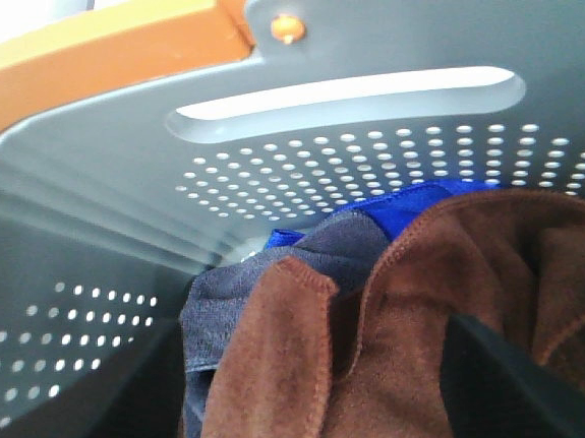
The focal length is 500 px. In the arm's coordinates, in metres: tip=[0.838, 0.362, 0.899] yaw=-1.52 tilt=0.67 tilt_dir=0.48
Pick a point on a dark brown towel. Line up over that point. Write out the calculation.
Dark brown towel: pixel (535, 263)
Where the gripper would land: (372, 350)
Offset right in the image ≈ 0.063 m
Offset up in the image ≈ 0.034 m
Image right, in the arm's axes = (cos(yaw), sin(yaw)) = (cos(-1.52), sin(-1.52)) = (0.051, -0.999)
Image up, in the arm's axes = (-sin(yaw), cos(yaw)) = (0.999, 0.051)
Move = offset right * image right + offset up * image up = 0.063 * (0.051, -0.999) + 0.034 * (0.999, 0.051) = (0.037, -0.061) m
Target = tip + move = (0.838, 0.362) + (0.037, -0.061) = (0.875, 0.301) m
Distance to move = sqrt(0.037^2 + (-0.061)^2) = 0.071 m
Lined up to begin with (within 0.02 m)? 0.071 >= 0.02, so no
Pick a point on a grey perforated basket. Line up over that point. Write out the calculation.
Grey perforated basket: pixel (120, 195)
Where the gripper would land: (372, 350)
Offset right in the image ≈ -0.105 m
Offset up in the image ≈ 0.064 m
Image right, in the arm's axes = (cos(yaw), sin(yaw)) = (cos(-1.52), sin(-1.52)) = (0.051, -0.999)
Image up, in the arm's axes = (-sin(yaw), cos(yaw)) = (0.999, 0.051)
Move = offset right * image right + offset up * image up = -0.105 * (0.051, -0.999) + 0.064 * (0.999, 0.051) = (0.059, 0.108) m
Target = tip + move = (0.838, 0.362) + (0.059, 0.108) = (0.897, 0.470) m
Distance to move = sqrt(0.059^2 + 0.108^2) = 0.123 m
Lined up to begin with (within 0.02 m)? 0.123 >= 0.02, so no
